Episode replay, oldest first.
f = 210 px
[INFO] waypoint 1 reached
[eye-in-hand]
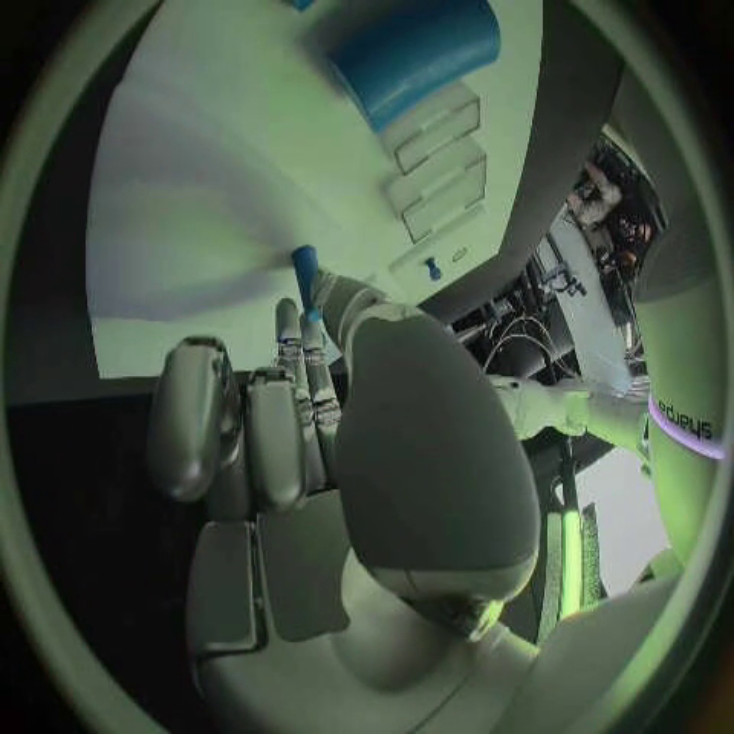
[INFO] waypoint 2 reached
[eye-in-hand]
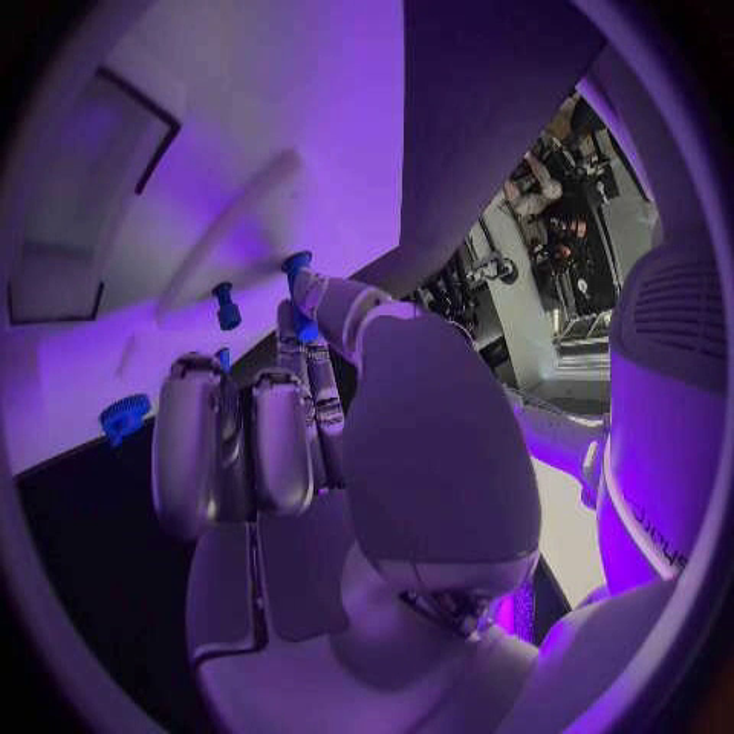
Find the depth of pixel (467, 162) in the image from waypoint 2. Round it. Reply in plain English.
12 cm from the camera.
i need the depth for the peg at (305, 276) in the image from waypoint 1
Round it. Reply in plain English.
Approximately 12 cm.
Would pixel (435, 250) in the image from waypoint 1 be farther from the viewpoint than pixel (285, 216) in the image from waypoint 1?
Yes
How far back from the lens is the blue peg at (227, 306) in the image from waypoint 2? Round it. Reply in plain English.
10 cm.
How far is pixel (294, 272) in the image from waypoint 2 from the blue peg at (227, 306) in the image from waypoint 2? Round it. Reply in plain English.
Around 4 cm, point to point.
